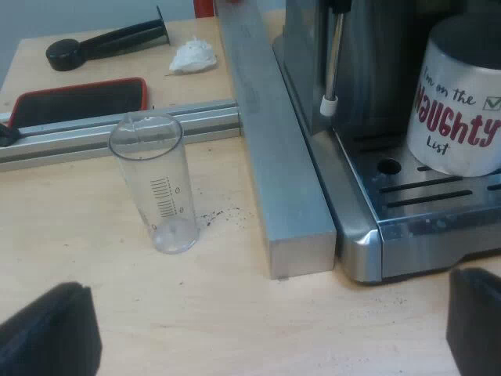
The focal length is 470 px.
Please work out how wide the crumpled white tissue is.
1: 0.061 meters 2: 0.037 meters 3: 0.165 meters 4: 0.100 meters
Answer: 2
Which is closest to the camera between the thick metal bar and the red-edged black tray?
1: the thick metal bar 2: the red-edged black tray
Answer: 1
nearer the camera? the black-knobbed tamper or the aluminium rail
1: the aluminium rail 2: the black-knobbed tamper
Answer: 1
